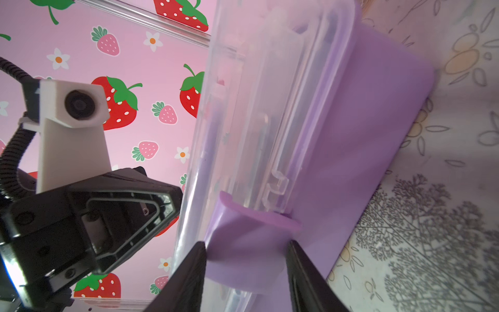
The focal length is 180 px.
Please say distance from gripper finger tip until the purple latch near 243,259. 6 mm
